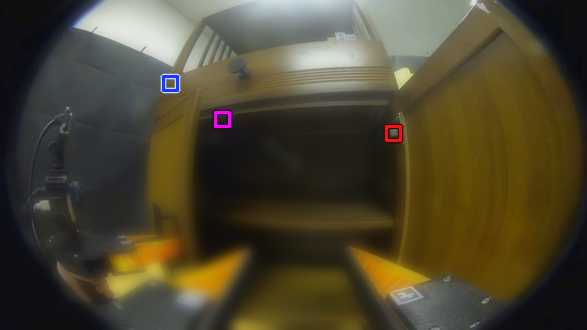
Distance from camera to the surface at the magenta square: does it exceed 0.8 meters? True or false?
false
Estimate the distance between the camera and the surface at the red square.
0.251 meters
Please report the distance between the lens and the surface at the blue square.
0.388 meters
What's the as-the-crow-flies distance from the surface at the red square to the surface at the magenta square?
0.325 meters
